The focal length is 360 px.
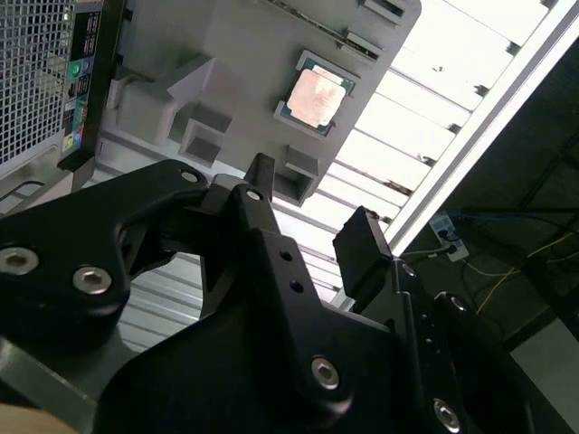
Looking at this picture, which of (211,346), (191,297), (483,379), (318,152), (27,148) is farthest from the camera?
(191,297)

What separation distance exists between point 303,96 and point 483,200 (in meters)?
1.18

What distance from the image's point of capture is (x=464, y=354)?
96 mm

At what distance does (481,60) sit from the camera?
316mm

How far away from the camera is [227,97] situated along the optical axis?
0.34 m

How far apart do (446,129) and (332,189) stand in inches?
5.02

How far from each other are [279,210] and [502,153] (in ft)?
3.56

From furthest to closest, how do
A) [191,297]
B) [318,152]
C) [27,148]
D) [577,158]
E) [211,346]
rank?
[577,158] → [191,297] → [318,152] → [27,148] → [211,346]

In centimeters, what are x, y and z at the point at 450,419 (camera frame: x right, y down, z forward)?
(3.0, 3.8, 6.6)

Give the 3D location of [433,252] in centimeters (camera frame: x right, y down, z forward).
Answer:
(56.5, 14.6, 138.5)

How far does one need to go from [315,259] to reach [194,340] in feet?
1.25

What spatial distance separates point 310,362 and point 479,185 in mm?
1369

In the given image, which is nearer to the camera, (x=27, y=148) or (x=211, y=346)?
(x=211, y=346)

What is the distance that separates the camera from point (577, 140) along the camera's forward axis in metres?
1.15

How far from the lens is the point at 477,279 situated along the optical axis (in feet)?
4.86

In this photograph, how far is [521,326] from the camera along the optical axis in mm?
1622

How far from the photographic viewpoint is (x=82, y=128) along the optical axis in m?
0.34

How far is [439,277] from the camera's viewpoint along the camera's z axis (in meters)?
1.49

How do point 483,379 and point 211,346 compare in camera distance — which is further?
point 483,379

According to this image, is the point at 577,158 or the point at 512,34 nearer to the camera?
the point at 512,34

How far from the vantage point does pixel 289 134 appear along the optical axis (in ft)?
1.15

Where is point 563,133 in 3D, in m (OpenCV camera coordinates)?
(0.888, -0.264, 1.143)

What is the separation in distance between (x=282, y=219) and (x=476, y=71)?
0.24m
